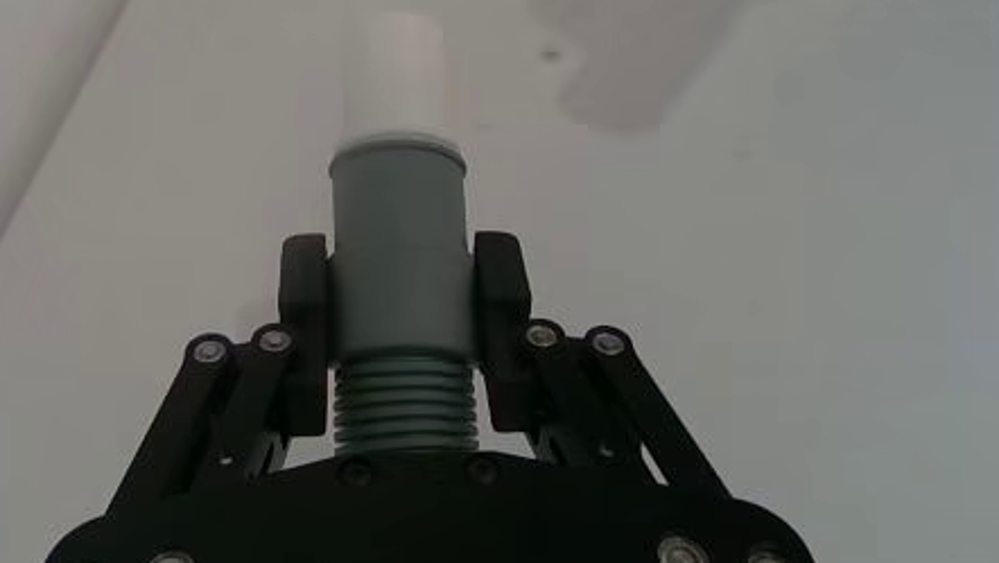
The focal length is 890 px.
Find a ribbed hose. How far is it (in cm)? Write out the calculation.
Position in the image: (398, 403)
Opposite edges: (336, 404), (474, 399)
Span in the image = sqrt((474 - 336)**2 + (404 - 399)**2) = 138 px
Real span ~ 2.1 cm
Distance from the camera = focal length * real span / span in the image = 890 * 2.1 / 138 = 13.5 cm
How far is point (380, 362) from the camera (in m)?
0.134
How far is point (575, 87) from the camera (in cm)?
25.0
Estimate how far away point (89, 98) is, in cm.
27.9
